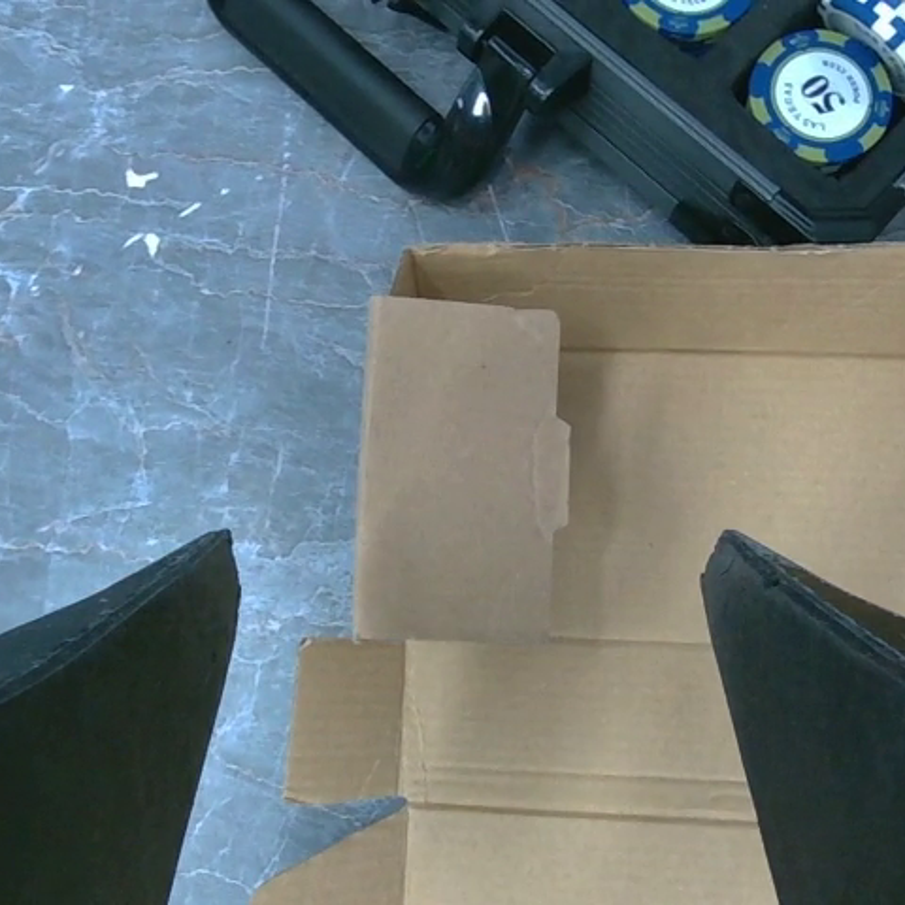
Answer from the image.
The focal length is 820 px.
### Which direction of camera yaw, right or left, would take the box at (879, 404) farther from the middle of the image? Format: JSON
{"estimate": "left"}

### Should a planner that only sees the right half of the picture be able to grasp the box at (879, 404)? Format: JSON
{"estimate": "yes"}

